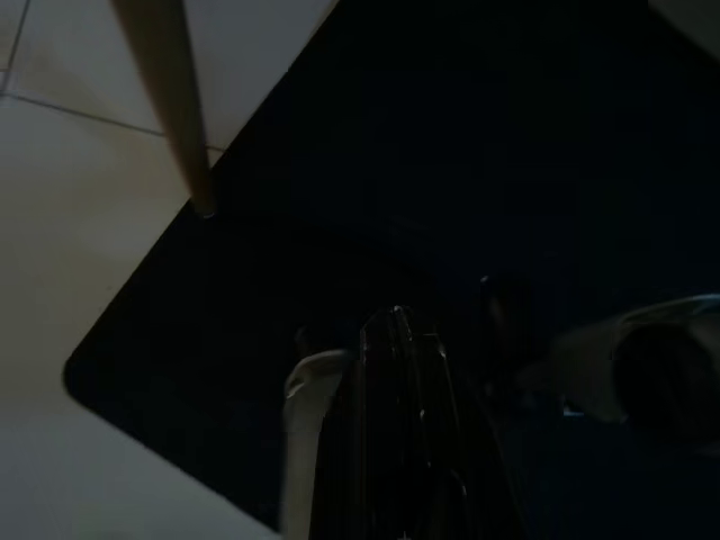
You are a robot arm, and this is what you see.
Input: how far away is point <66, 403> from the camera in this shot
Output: I'd estimate 600 mm.
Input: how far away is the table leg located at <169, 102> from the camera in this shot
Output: I'd estimate 367 mm.
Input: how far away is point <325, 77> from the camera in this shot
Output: I'd estimate 651 mm.
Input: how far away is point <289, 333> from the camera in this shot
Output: I'd estimate 632 mm.
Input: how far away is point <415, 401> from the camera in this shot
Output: I'd estimate 74 mm.
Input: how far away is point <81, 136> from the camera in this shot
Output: I'd estimate 622 mm.
